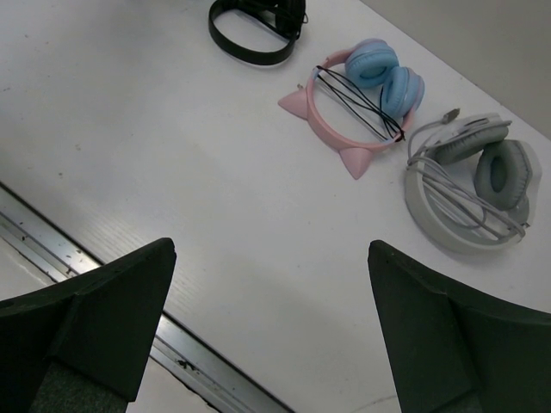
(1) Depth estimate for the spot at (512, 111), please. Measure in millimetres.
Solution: 689 mm.
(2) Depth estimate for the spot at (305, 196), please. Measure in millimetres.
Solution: 472 mm.
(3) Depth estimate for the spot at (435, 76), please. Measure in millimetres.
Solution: 666 mm.
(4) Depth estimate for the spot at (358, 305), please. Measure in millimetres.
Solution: 429 mm.
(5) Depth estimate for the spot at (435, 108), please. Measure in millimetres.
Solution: 624 mm.
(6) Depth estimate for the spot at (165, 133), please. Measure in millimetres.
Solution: 452 mm.
